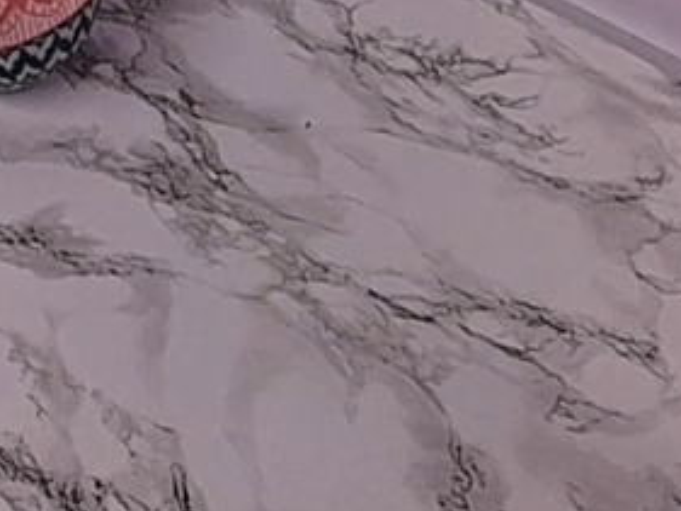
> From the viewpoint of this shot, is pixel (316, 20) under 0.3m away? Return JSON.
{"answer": false}
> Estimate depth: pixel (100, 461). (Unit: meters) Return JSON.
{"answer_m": 0.298}
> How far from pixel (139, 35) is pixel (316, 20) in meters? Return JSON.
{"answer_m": 0.098}
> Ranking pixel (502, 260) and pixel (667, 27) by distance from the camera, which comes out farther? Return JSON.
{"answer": "pixel (667, 27)"}
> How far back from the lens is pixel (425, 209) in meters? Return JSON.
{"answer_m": 0.374}
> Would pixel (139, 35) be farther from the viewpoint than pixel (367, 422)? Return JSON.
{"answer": true}
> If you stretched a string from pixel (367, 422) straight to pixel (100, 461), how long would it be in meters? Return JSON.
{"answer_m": 0.101}
